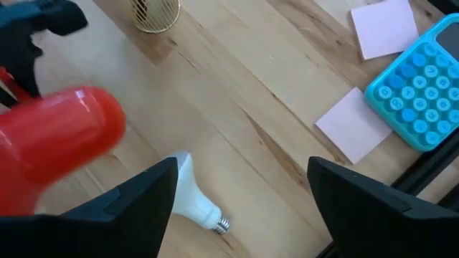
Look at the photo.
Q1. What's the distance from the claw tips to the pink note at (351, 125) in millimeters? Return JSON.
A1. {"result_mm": 258}

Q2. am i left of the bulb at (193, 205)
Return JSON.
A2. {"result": false}

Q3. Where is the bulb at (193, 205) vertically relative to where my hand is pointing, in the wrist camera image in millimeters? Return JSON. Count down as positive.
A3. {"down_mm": 130}

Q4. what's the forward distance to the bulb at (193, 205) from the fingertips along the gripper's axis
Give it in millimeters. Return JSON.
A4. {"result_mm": 135}

